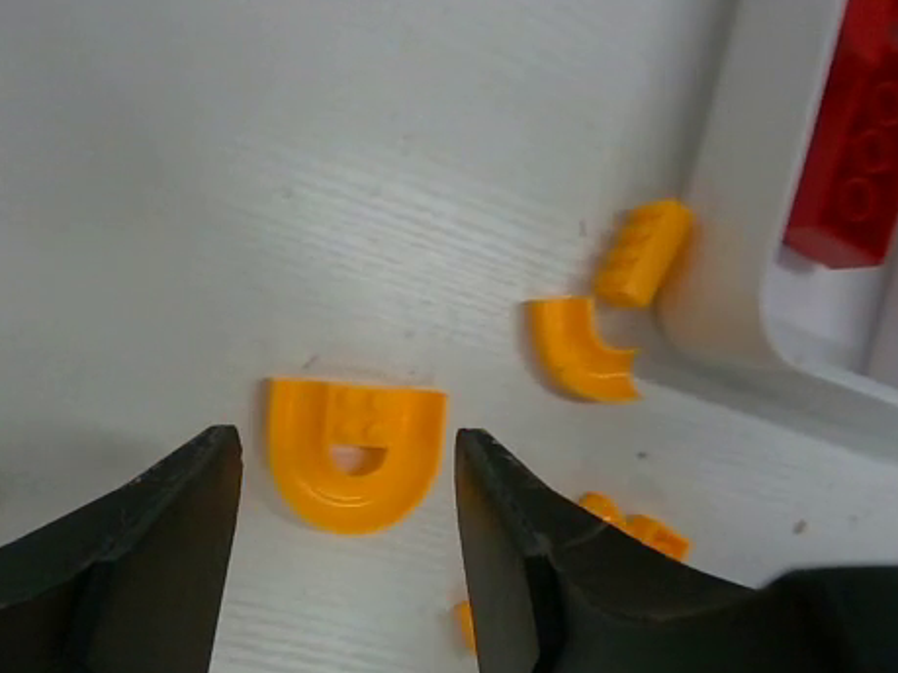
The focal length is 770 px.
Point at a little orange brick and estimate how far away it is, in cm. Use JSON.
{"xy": [642, 253], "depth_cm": 21.9}
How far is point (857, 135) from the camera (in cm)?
22.9
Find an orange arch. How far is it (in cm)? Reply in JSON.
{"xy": [357, 439], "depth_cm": 19.8}
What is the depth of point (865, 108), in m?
0.230
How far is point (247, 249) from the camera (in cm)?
19.6
